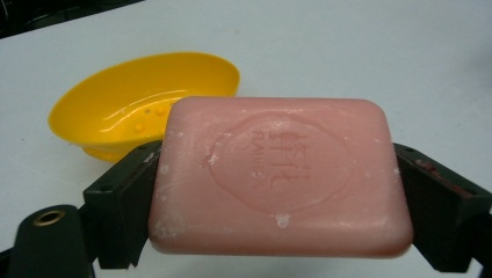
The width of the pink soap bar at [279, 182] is 1.9 inches.
